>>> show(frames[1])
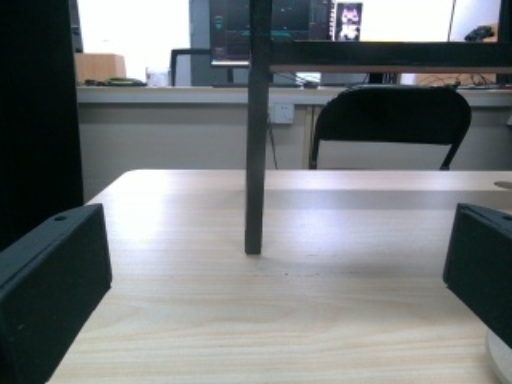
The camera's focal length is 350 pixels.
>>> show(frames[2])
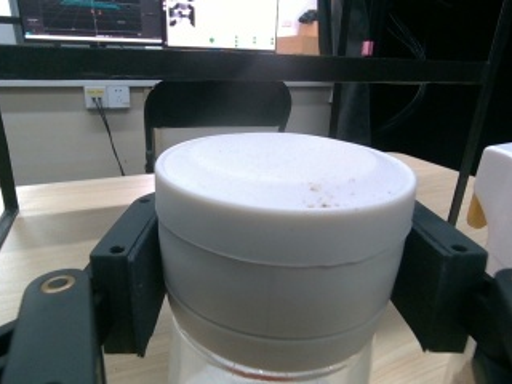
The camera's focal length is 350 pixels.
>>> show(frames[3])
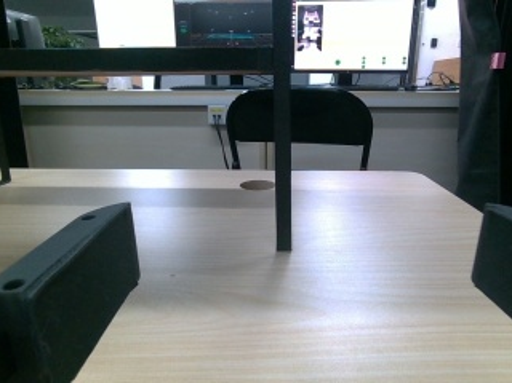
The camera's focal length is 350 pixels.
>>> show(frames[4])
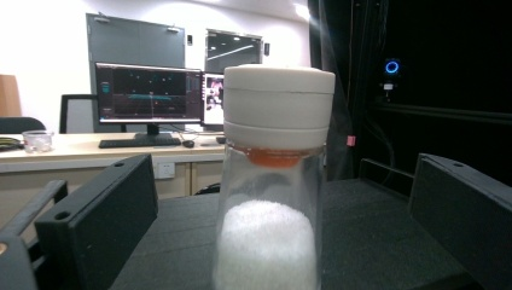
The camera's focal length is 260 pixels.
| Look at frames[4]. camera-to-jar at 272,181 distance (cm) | 12.2 |
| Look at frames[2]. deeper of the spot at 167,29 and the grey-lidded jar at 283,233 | spot at 167,29 |
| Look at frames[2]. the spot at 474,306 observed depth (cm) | 7.2 |
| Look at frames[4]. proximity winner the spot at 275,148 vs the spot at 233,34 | spot at 275,148 |
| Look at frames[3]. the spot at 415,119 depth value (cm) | 146.1 |
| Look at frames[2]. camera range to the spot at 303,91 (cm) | 167.4 |
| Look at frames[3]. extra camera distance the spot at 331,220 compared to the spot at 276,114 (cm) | 10.4 |
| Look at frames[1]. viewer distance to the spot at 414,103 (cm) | 98.1 |
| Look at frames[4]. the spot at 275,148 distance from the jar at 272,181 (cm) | 1.6 |
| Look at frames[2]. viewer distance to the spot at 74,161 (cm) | 135.5 |
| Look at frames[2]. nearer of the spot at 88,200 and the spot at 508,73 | spot at 88,200 |
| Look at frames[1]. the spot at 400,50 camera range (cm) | 22.9 |
